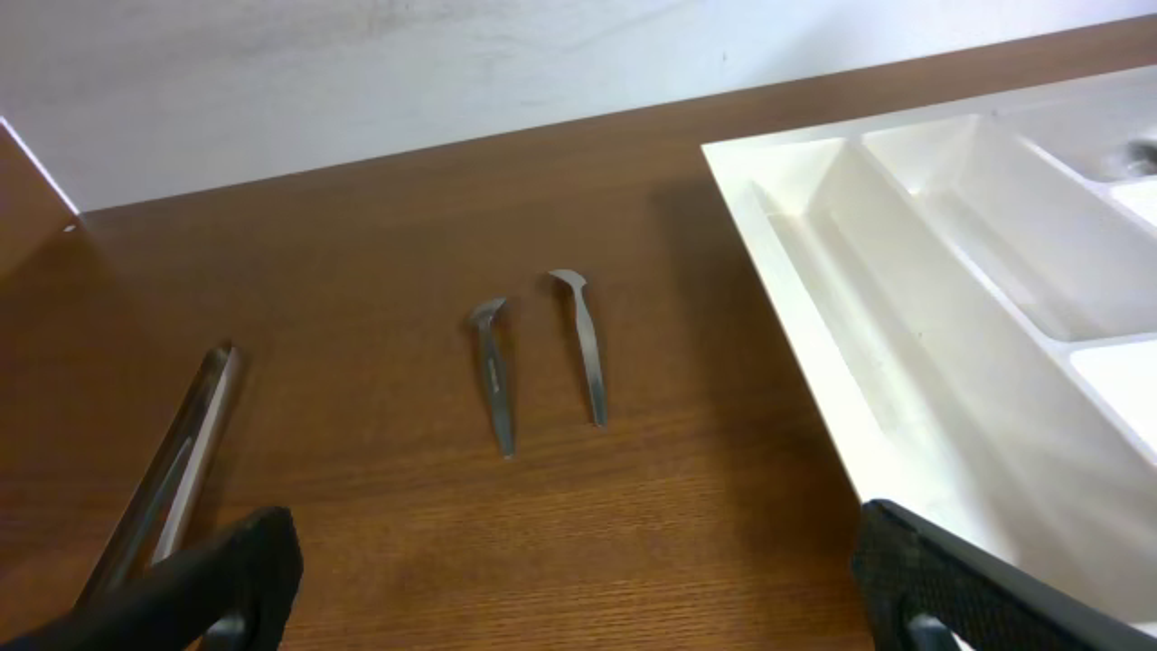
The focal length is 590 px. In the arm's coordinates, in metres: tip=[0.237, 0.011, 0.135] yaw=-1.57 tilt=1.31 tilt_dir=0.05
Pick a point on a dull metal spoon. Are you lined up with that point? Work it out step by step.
Dull metal spoon: pixel (588, 344)
Where the gripper would land if it went straight down: below the picture
Gap right in the picture ≈ -0.020 m
Gap up in the picture ≈ 0.197 m
Picture right, in the arm's axes = (cos(yaw), sin(yaw)) = (cos(-1.57), sin(-1.57)) = (0.001, -1.000)
Picture up, in the arm's axes = (-sin(yaw), cos(yaw)) = (1.000, 0.001)
Move = gap right × picture right + gap up × picture up = -0.020 × (0.001, -1.000) + 0.197 × (1.000, 0.001) = (0.197, 0.020) m
Goal = tip + move = (0.237, 0.011) + (0.197, 0.020) = (0.434, 0.031) m
Length of the move = √(0.197² + 0.020²) = 0.198 m
Lined up (within 0.02 m)? 0.198 ≥ 0.02, so no
